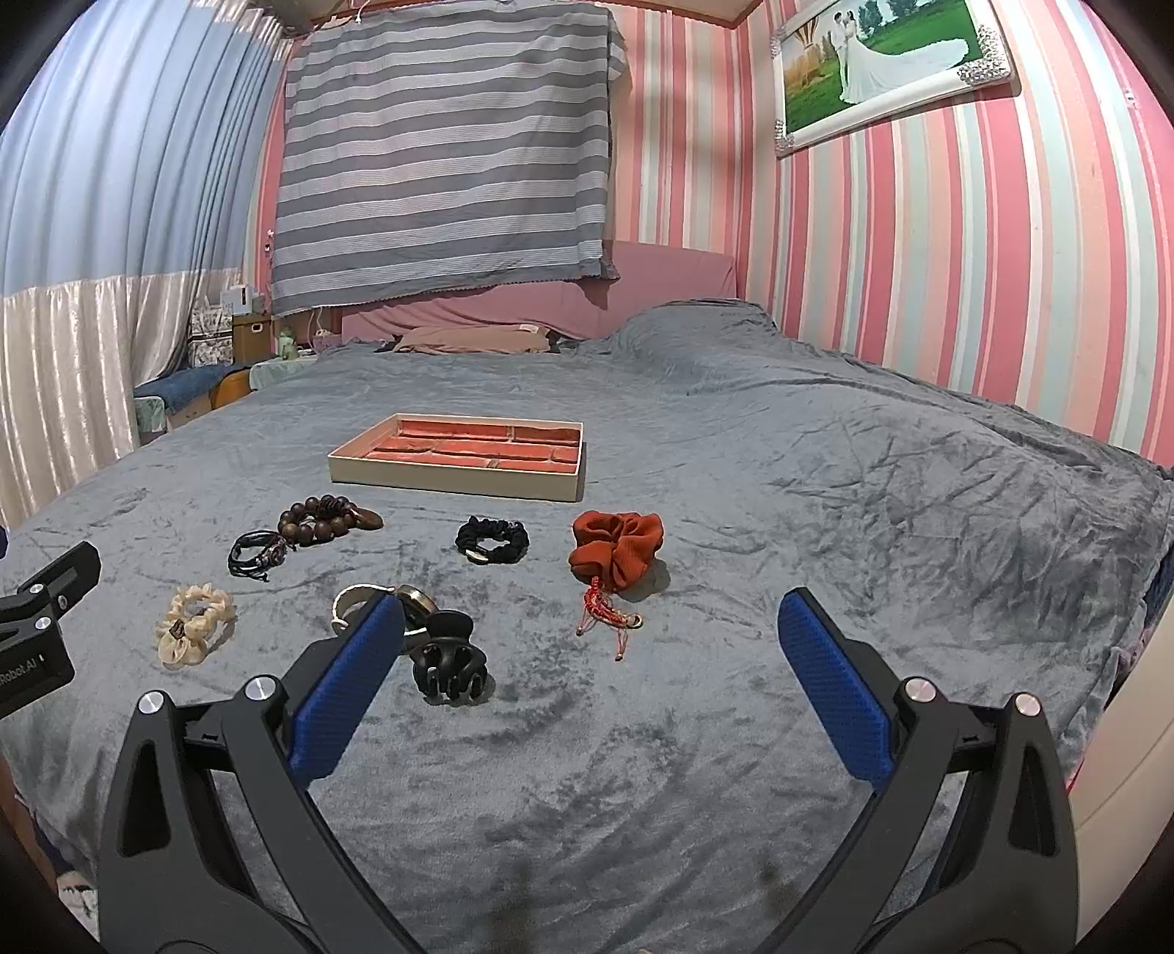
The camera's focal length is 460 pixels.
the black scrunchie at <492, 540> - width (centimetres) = 6.9
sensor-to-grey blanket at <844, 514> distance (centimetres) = 46.4
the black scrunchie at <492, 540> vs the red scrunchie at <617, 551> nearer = red scrunchie
